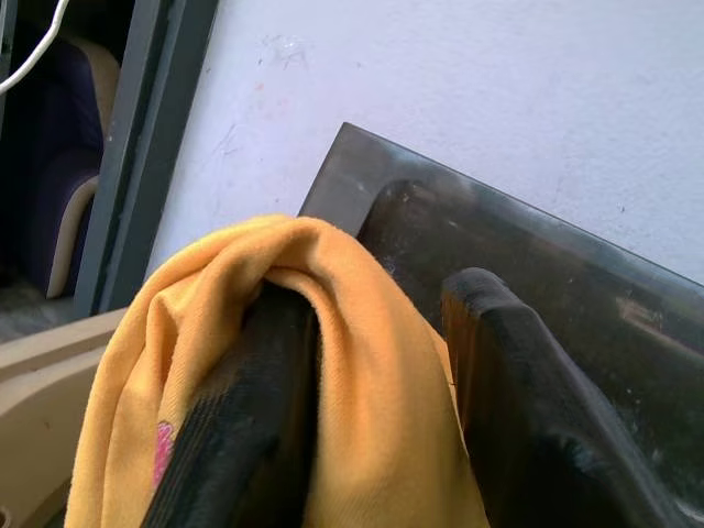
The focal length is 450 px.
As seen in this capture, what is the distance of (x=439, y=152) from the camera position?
17.43 inches

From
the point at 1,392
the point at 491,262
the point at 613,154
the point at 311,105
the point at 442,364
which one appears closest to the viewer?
the point at 442,364

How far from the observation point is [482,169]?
422 mm

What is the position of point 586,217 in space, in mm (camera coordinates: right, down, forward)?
(202, -35, 380)

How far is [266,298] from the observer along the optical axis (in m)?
0.079

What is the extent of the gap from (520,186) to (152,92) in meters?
0.484

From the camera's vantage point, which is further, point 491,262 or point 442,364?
point 491,262

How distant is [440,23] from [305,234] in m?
0.428

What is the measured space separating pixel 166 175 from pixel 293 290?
0.631 m

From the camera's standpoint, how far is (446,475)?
7.1cm

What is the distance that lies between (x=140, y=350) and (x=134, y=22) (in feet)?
1.979

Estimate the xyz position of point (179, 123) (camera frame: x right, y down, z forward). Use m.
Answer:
(-0.238, -0.186, 0.615)

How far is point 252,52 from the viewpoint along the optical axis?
0.551m

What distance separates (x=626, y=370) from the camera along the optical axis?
24.2 centimetres

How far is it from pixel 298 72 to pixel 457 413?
0.510 meters

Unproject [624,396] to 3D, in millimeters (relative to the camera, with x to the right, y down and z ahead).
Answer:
(150, 77, 243)

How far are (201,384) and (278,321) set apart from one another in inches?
0.59

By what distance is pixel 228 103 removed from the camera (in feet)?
1.900

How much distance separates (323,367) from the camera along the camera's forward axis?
2.76 inches

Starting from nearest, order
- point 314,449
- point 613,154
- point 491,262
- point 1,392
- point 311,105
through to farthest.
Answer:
point 314,449, point 1,392, point 491,262, point 613,154, point 311,105

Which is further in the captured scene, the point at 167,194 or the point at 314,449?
the point at 167,194

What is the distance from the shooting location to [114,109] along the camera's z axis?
0.606 m

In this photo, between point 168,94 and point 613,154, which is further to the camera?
point 168,94
